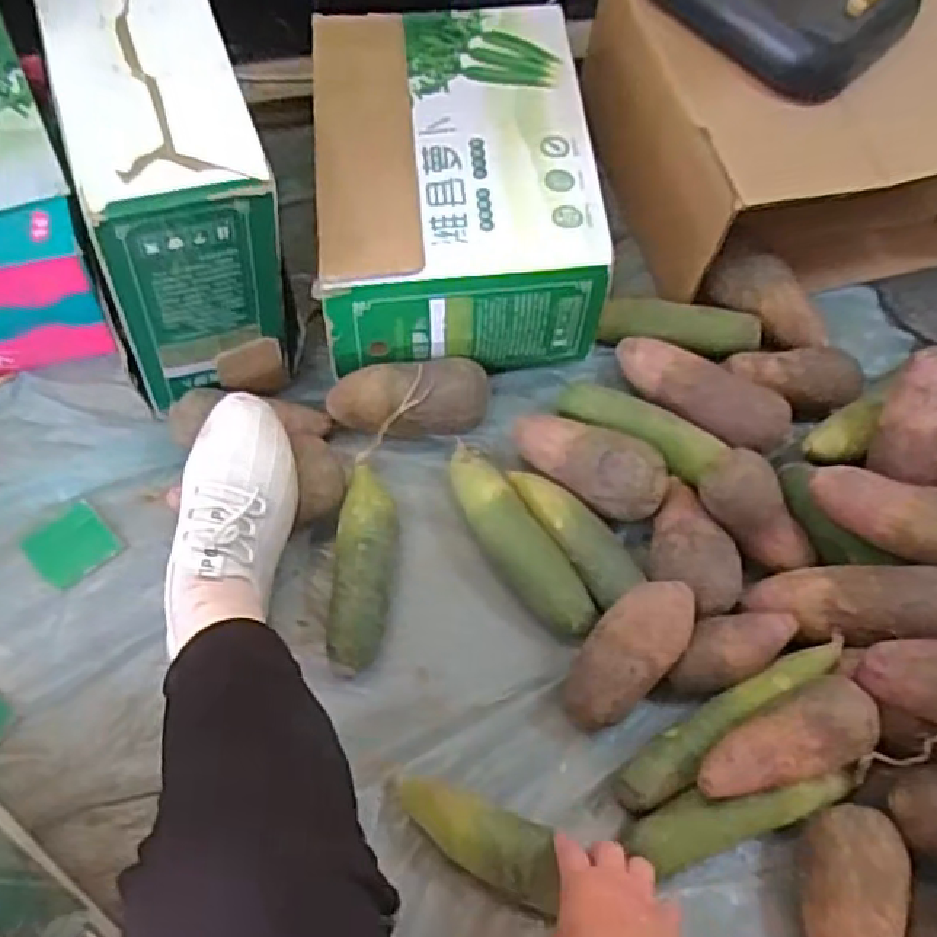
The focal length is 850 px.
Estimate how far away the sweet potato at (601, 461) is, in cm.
77.8
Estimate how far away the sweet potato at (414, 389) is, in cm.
80.9
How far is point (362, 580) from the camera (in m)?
0.728
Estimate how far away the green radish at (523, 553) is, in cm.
77.1
